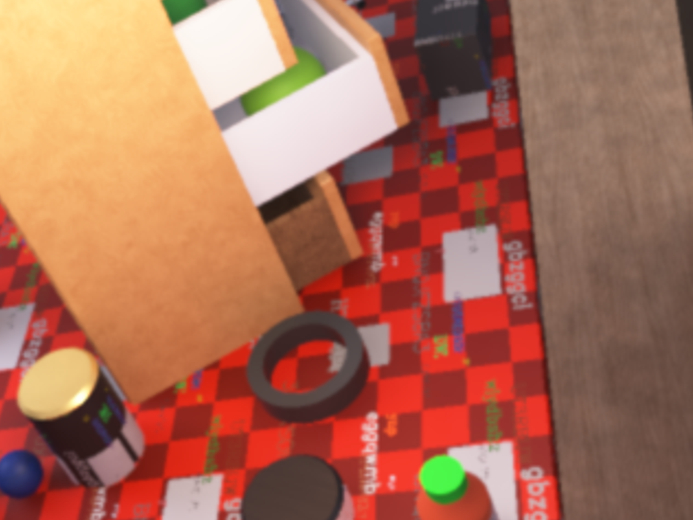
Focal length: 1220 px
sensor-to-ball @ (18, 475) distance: 105.5cm
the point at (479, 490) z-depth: 86.7cm
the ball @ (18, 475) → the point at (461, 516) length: 41.2cm
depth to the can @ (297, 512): 95.2cm
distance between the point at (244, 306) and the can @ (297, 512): 22.6cm
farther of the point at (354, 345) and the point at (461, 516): the point at (354, 345)
